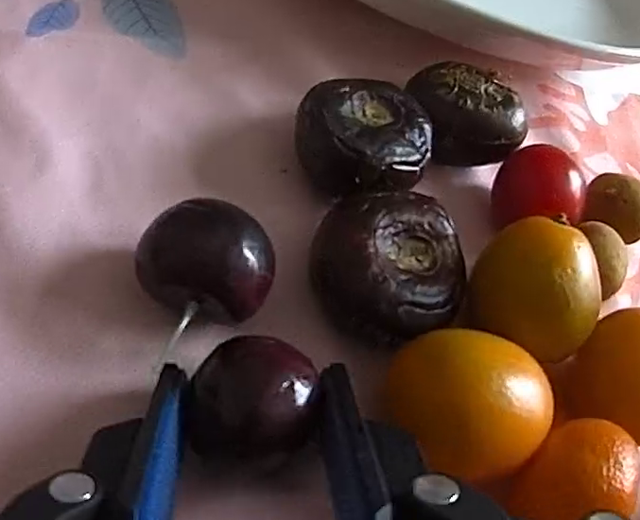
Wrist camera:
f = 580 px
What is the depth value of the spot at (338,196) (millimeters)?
From the viewpoint of this photo, the spot at (338,196) is 156 millimeters away.
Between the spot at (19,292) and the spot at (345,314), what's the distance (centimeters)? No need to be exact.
The spot at (345,314) lies at a distance from the spot at (19,292) of about 8 centimeters.
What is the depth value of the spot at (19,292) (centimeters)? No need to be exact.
The camera sees the spot at (19,292) at a depth of 13 centimeters.
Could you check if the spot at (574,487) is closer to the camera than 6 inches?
yes
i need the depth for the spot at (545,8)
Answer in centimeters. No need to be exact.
The spot at (545,8) lies at roughly 24 centimeters from the camera.
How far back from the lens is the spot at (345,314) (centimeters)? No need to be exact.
The spot at (345,314) has a depth from the camera of 14 centimeters.
